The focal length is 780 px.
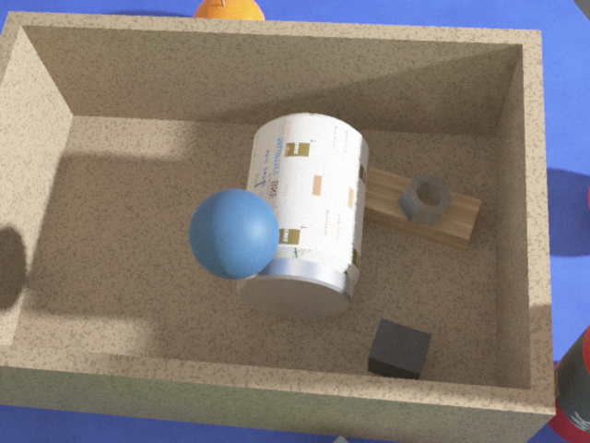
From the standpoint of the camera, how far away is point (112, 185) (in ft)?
2.092

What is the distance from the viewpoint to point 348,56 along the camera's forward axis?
1.832ft

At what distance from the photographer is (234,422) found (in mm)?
534

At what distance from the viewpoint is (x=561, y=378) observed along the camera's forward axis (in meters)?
0.482

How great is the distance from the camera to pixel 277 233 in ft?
1.586

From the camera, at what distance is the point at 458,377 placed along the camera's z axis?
21.61 inches

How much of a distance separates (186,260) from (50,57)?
187 mm

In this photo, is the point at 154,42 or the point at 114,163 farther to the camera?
the point at 114,163

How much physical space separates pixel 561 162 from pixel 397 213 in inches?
5.75

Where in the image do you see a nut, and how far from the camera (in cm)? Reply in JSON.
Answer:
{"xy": [430, 193], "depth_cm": 57.7}

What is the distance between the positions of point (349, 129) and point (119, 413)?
0.258 m

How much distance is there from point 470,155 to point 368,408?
0.256 m

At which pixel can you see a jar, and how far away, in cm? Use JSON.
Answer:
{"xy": [309, 214], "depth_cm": 51.3}

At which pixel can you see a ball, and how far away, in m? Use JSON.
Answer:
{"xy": [233, 233], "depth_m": 0.460}

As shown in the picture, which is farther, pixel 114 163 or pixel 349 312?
pixel 114 163

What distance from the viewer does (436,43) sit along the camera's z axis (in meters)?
0.536

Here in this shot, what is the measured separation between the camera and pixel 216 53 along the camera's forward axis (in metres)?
0.572

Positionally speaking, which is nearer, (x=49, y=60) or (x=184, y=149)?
(x=49, y=60)

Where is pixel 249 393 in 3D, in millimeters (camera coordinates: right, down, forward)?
(-26, 99, 451)

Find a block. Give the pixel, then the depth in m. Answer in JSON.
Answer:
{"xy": [394, 217], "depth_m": 0.584}

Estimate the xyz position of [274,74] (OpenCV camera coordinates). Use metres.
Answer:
(-0.016, -0.110, 0.587)
